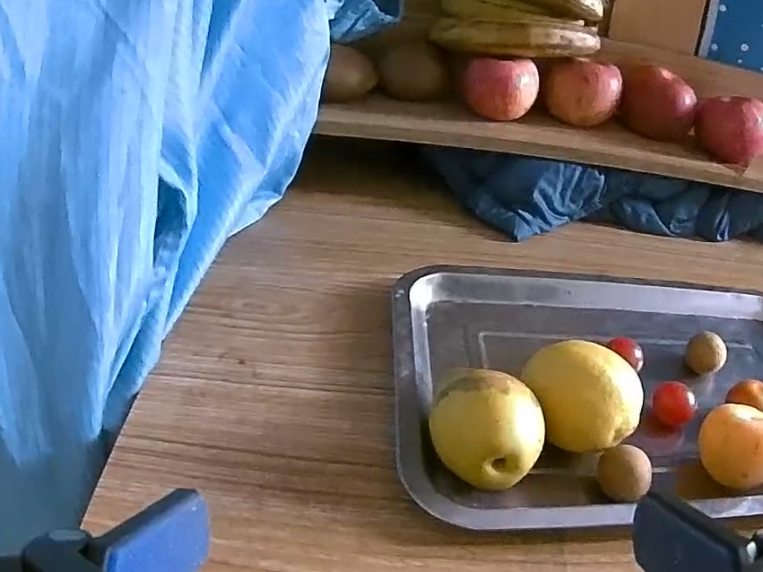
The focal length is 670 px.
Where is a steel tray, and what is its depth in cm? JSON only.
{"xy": [416, 332], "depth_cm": 38.0}
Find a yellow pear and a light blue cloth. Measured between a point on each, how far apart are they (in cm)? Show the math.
Yellow pear: at (488, 441), depth ≈ 27.5 cm
Light blue cloth: at (93, 72), depth ≈ 26.7 cm
Offset across the image ≈ 24.7 cm
Depth offset = 27.5 - 26.7 = 0.8 cm
Total distance = sqrt(offset across the image^2 + depth offset^2) = sqrt(24.7^2 + 0.8^2) = 24.7 cm
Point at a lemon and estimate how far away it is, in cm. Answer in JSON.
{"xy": [584, 396], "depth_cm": 30.0}
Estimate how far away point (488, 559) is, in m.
0.273
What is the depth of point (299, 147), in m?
0.483
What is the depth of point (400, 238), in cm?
48.2
